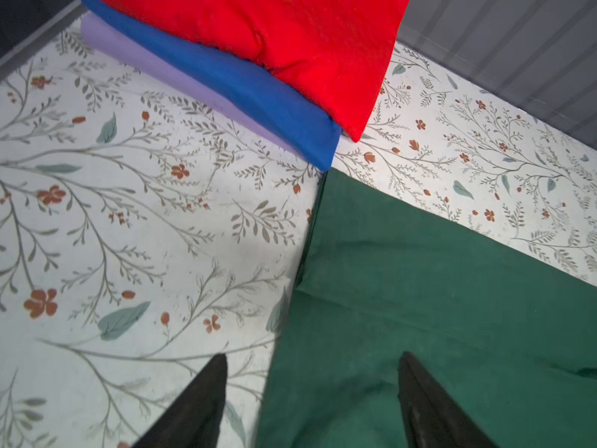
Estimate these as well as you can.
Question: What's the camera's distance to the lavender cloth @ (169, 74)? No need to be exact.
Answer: ~0.25 m

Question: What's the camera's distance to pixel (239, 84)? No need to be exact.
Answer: ~0.22 m

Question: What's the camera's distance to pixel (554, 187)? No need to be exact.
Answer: ~0.36 m

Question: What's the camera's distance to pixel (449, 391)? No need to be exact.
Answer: ~0.22 m

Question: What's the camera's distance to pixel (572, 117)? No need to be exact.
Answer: ~0.43 m

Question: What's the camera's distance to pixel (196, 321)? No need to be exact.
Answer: ~0.19 m

